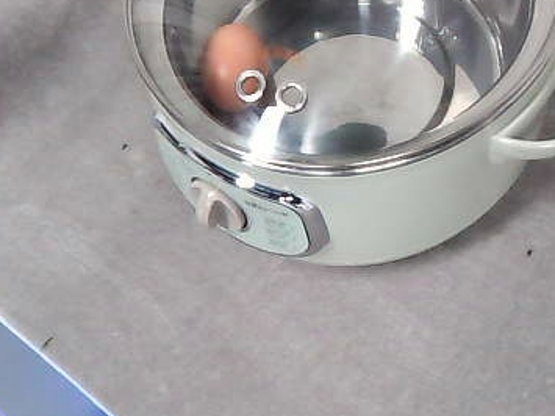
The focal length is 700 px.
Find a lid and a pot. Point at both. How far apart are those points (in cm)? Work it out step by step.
Lid: at (383, 33), depth ≈ 48.9 cm
Pot: at (383, 197), depth ≈ 36.7 cm
Offset across the image ≈ 13.4 cm
Depth offset = 48.9 - 36.7 = 12.2 cm
Total distance = √(offset across the image² + depth offset²) = √(13.4² + 12.2²) = 18.1 cm
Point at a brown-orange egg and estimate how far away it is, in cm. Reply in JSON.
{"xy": [235, 58], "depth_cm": 43.3}
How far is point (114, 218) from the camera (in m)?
0.514
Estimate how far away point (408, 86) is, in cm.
47.2
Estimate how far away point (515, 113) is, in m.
0.352
